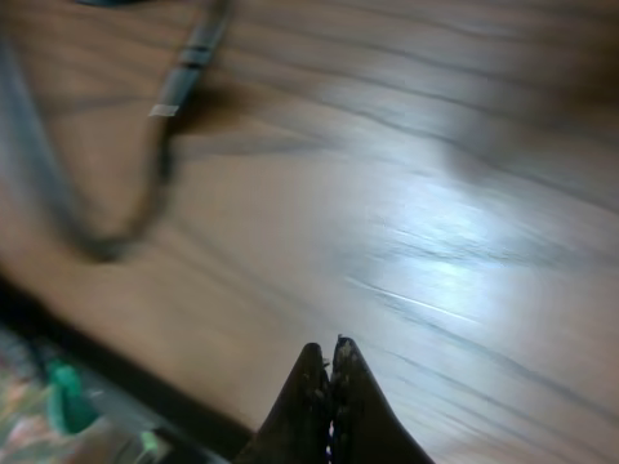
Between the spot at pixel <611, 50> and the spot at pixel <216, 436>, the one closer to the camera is the spot at pixel <611, 50>.
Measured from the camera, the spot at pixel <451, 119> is 4.3 inches away.
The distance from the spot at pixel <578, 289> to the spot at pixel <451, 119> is 2.3 inches.
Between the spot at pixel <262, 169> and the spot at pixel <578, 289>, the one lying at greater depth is the spot at pixel <262, 169>.
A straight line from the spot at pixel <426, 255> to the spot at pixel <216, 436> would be 8.1 inches long.
